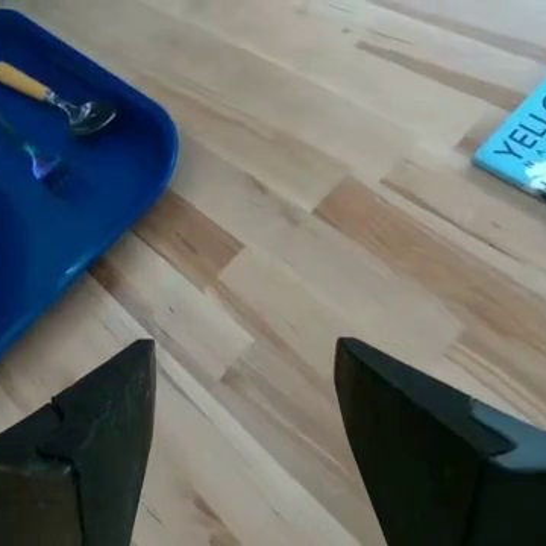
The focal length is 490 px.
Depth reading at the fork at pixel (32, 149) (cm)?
43.2
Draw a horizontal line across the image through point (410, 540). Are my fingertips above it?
yes
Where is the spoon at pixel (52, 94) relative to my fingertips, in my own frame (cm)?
left: 15.2, up: 5.2, forward: 38.1
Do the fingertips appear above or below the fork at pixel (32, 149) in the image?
below
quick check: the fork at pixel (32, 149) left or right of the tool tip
left
